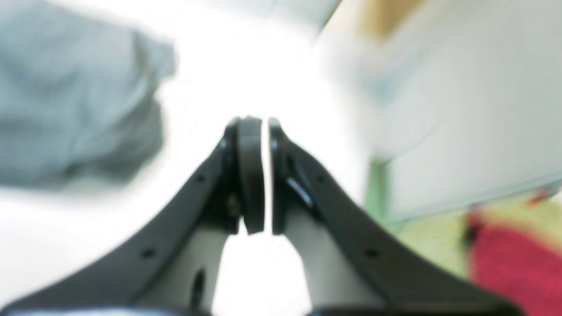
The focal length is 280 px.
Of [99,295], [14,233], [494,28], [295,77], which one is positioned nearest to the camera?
[99,295]

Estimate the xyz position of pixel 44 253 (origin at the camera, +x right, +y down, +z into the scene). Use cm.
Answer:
(-21.5, 8.7, 24.0)

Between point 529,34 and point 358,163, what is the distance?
24.3 centimetres

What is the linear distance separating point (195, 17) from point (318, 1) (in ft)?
0.673

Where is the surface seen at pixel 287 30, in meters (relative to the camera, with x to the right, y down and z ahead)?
(0.012, -0.230, 0.510)

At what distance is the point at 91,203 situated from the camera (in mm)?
273

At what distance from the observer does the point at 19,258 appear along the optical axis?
23.1 cm

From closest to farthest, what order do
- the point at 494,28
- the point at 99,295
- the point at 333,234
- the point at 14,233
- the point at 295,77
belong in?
the point at 99,295, the point at 333,234, the point at 14,233, the point at 494,28, the point at 295,77

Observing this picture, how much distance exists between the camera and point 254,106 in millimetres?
412

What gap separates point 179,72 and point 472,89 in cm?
37.6

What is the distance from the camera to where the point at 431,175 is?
36.5cm

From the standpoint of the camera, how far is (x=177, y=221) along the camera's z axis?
0.065 m

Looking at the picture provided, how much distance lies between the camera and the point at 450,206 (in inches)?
12.88

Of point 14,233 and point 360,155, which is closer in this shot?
point 14,233

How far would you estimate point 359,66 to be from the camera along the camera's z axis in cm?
55.4

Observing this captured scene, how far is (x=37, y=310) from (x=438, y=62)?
49.6 centimetres

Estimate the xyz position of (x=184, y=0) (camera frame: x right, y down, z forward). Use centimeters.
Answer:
(-15.7, -25.4, 44.1)

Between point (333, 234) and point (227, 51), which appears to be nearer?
point (333, 234)

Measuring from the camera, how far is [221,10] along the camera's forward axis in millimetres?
466

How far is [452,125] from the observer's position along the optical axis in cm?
36.3

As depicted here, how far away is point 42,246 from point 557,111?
1.564 feet

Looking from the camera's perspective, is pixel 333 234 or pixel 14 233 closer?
pixel 333 234

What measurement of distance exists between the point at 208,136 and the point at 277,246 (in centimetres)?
16.3
